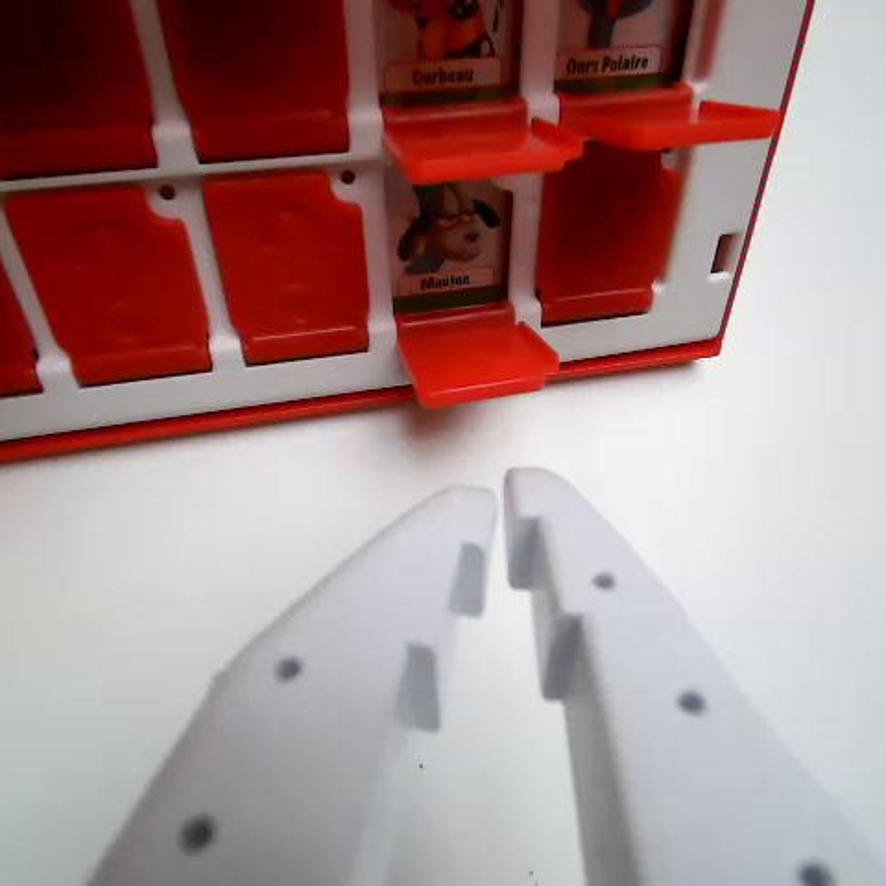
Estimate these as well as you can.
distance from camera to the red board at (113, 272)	11.5 centimetres
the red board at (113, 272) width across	2.7 centimetres
